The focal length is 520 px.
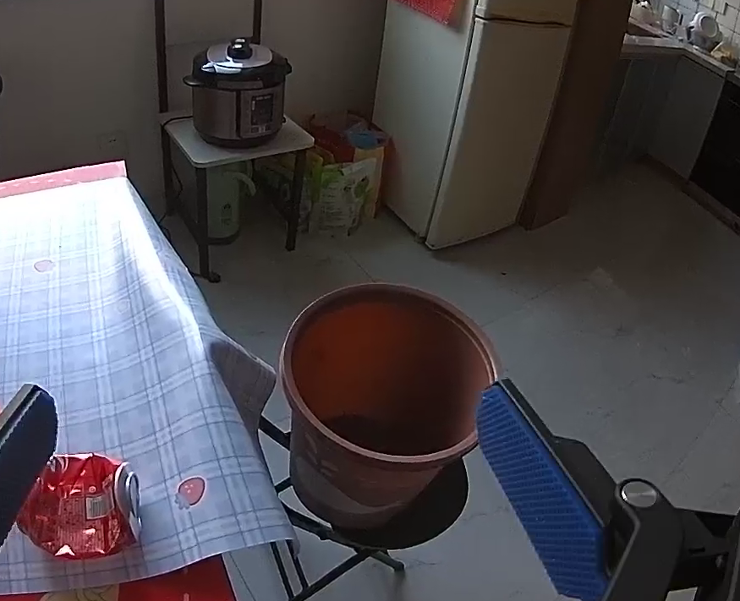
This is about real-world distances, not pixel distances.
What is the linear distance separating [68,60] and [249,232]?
34.02 inches

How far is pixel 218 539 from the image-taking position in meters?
0.354

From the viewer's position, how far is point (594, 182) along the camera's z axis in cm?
257.0

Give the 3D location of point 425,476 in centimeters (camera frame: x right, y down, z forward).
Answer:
(6.9, 19.9, 57.0)

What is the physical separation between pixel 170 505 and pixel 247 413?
0.158 meters

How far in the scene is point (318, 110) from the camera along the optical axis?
6.294ft

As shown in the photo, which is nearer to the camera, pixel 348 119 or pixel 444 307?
pixel 444 307

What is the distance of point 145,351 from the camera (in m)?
0.481

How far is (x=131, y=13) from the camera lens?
1.262 m

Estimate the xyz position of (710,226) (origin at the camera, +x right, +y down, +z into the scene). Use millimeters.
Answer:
(1979, -338, 2497)

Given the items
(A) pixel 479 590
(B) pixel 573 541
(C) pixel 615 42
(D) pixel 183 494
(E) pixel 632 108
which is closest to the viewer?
(B) pixel 573 541

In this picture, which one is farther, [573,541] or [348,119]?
[348,119]

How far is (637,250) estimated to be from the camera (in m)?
2.171

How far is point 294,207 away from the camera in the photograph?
1.676 meters

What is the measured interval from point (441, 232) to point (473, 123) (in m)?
0.420

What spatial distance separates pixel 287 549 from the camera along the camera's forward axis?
3.391 feet

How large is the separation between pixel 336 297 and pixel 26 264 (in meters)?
0.399

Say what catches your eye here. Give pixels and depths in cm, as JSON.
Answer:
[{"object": "bucket", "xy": [383, 394], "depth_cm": 74.4}]
